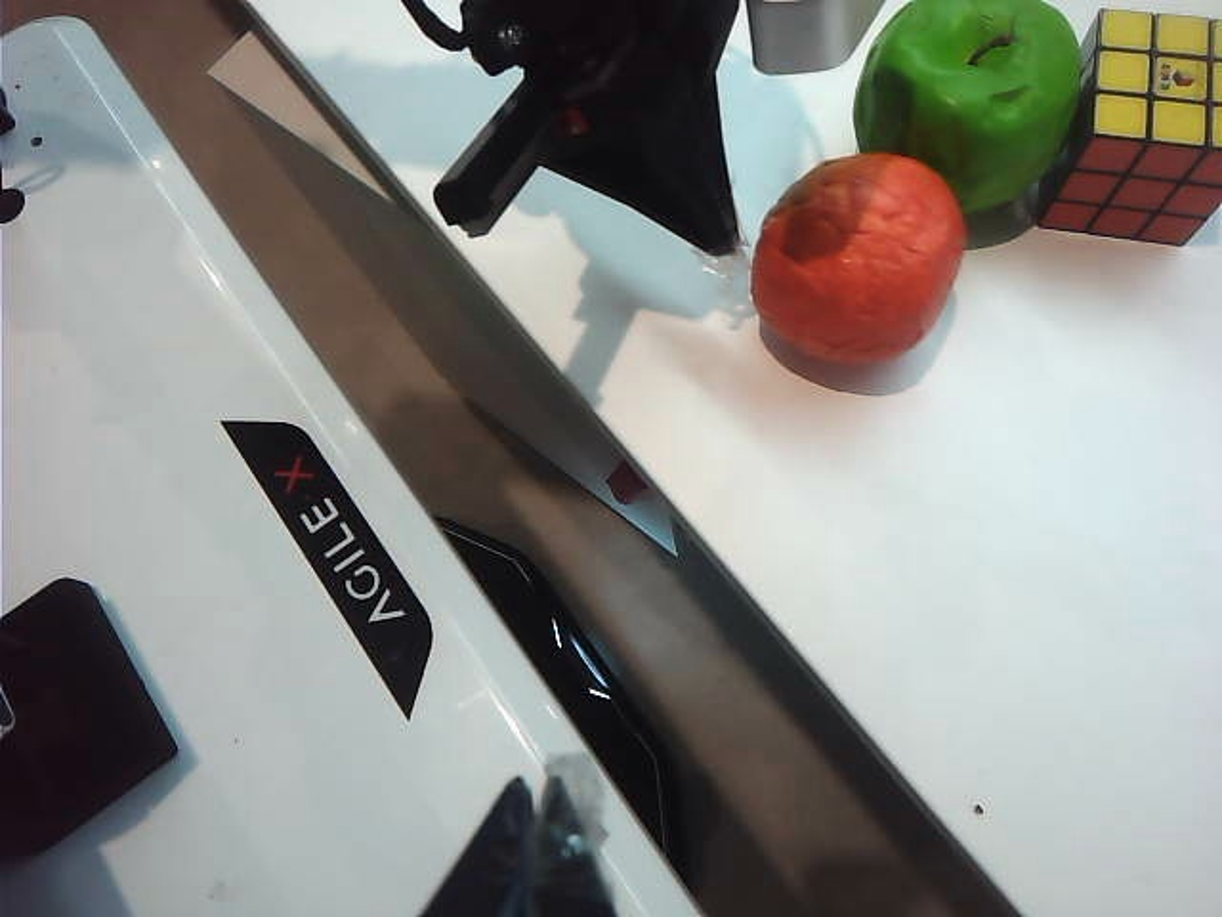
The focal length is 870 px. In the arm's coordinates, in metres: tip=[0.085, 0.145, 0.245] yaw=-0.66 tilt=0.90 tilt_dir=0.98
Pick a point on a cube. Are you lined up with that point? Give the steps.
Cube: at (1150, 119)
Going straight down, the gripper lands at: (695, 774)
Error right in the picture: about 0.173 m
Error up in the picture: about 0.218 m
Picture right, in the arm's axes = (cos(yaw), sin(yaw)) = (cos(-0.66), sin(-0.66)) = (0.790, -0.613)
Picture up, in the arm's axes = (-sin(yaw), cos(yaw)) = (0.613, 0.790)
Move = error right * picture right + error up * picture up = 0.173 * (0.790, -0.613) + 0.218 * (0.613, 0.790) = (0.270, 0.066) m
Goal = tip + move = (0.085, 0.145) + (0.270, 0.066) = (0.355, 0.211) m
Distance to move = sqrt(0.270^2 + 0.066^2) = 0.278 m
Lined up (within 0.02 m)? 0.278 >= 0.02, so no
